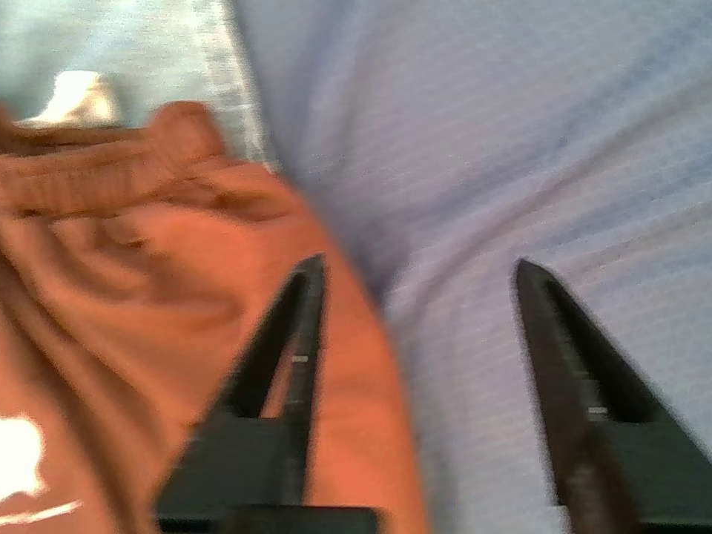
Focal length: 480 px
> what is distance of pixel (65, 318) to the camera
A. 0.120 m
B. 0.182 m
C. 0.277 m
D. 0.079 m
C.
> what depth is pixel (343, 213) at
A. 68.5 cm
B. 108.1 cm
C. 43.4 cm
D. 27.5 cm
D.
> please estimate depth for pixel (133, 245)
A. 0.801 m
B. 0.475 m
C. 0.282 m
C.
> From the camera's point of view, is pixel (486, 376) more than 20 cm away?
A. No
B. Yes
B.
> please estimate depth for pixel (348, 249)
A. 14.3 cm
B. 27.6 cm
B.
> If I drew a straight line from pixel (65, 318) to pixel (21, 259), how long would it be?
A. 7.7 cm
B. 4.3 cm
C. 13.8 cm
B.
